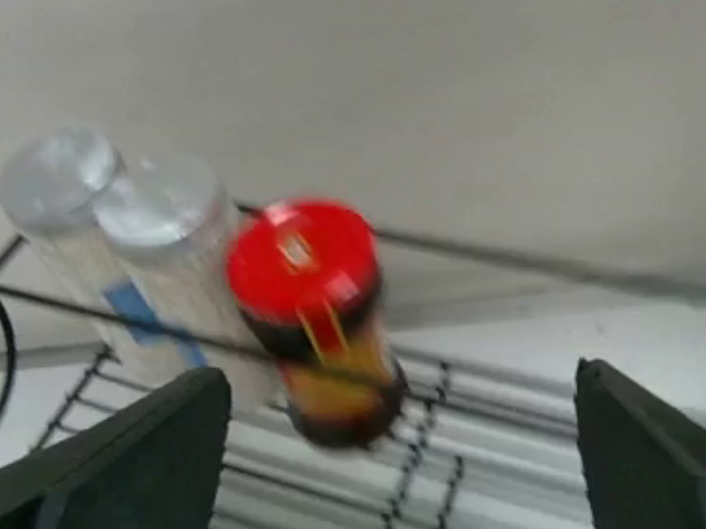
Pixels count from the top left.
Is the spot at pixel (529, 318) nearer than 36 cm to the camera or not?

no

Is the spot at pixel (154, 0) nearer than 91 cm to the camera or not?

yes

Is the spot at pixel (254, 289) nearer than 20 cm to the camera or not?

no

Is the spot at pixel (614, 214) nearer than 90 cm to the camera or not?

yes

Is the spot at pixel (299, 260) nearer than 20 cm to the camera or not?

no

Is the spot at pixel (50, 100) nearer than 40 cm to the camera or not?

no

